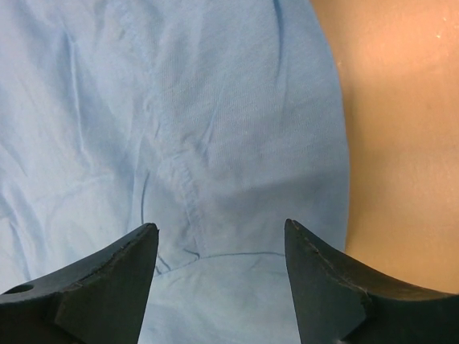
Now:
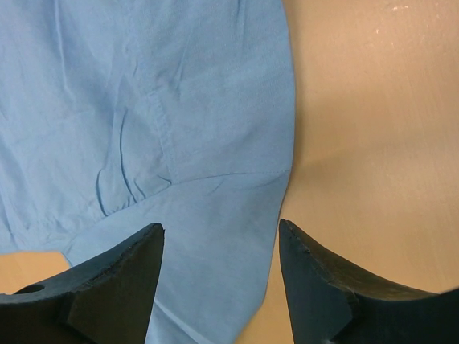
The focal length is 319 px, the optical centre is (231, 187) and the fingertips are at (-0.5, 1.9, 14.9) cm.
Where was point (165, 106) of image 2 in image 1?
[192, 171]
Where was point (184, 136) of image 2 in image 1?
[214, 206]
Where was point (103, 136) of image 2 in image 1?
[122, 202]
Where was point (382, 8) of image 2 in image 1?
[457, 27]
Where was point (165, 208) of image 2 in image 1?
[193, 282]
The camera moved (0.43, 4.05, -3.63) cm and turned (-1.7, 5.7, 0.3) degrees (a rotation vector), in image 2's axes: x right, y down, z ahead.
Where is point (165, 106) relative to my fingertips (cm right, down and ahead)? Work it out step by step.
In image 1: (192, 171)
Lens distortion: small
With the camera's turn undone = (192, 171) rotated by (1.7, -5.7, -0.3) degrees = (159, 161)
Disparity in y = 161 − 106 = 55 px
Pixels from centre = 161 − 187 = -26 px
Depth = (focal length × move down − pixels from centre × move ahead) ÷ disparity = (319 × 4.05 − (-26) × (-3.63)) ÷ 55 = (1291.95 − 94.38) ÷ 55 = 1197.57 ÷ 55 = 21.8 cm
Right of the camera = (x − centre x) × depth ÷ focal length = (165 − 231) × 21.8 ÷ 319 = -4.5 cm
Down from the camera = (y − centre y) × depth ÷ focal length = (106 − 187) × 21.8 ÷ 319 = -5.5 cm
From the fingertips = (right, down, depth) − fingertips = (-4.5, -5.5, 21.8) − (-0.5, 1.9, 14.9) = (-4.0, -7.4, 6.9) cm
Between the fingers? no
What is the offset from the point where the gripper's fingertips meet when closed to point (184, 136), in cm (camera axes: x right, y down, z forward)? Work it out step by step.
In image 1: (214, 206)
Lens distortion: small
With the camera's turn undone = (214, 206) rotated by (1.7, -5.7, -0.3) degrees = (182, 197)
Disparity in y = 197 − 136 = 61 px
Pixels from centre = 197 − 187 = 10 px
Depth = (focal length × move down − pixels from centre × move ahead) ÷ disparity = (319 × 4.05 − 10 × (-3.63)) ÷ 61 = (1291.95 − (-36.3)) ÷ 61 = 1328.25 ÷ 61 = 21.8 cm
Right of the camera = (x − centre x) × depth ÷ focal length = (184 − 231) × 21.8 ÷ 319 = -3.2 cm
Down from the camera = (y − centre y) × depth ÷ focal length = (136 − 187) × 21.8 ÷ 319 = -3.5 cm
From the fingertips = (right, down, depth) − fingertips = (-3.2, -3.5, 21.8) − (-0.5, 1.9, 14.9) = (-2.7, -5.4, 6.9) cm
Between the fingers? no
